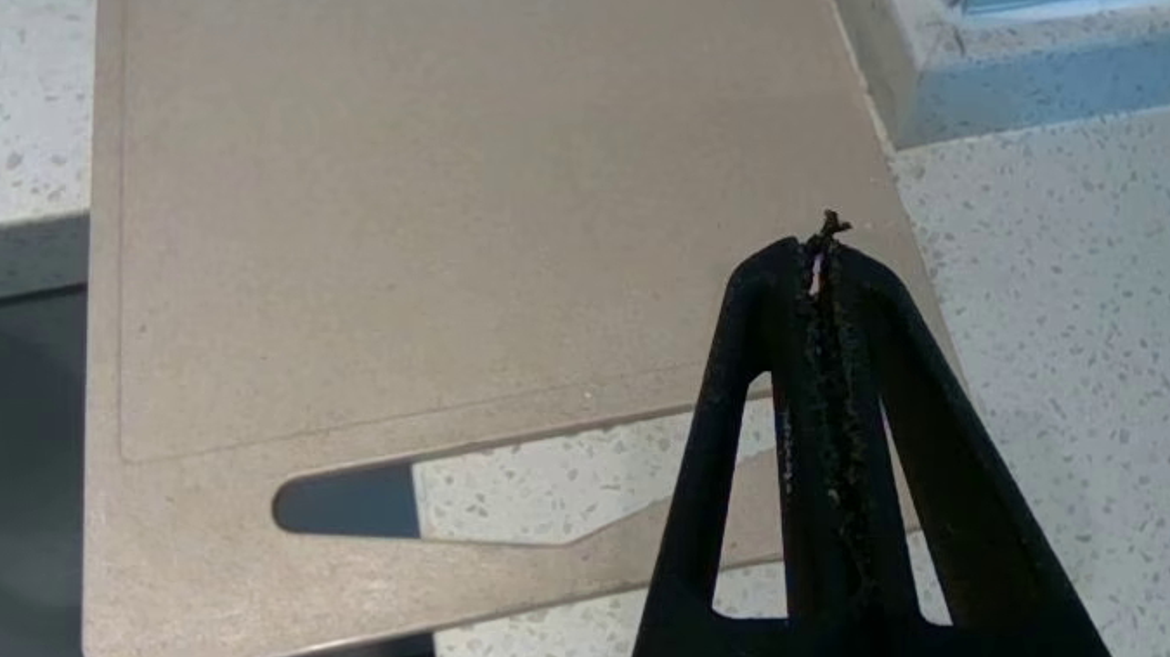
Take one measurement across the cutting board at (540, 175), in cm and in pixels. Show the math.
True size ≈ 24.7 cm
Edges: (93, 217), (887, 143)
Size in pixels = √((887 − 93)² + (217 − 143)²) = 797 px
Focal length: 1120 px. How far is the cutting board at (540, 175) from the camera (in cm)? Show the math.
Depth = focal length × true size / size in pixels = 1120 × 24.7 / 797 = 34.7 cm
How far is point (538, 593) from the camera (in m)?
0.292
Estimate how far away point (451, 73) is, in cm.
36.5
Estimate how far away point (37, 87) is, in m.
0.353
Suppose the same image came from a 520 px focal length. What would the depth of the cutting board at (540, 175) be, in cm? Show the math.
Depth = focal length × true size / size in pixels = 520 × 24.7 / 797 = 16.1 cm
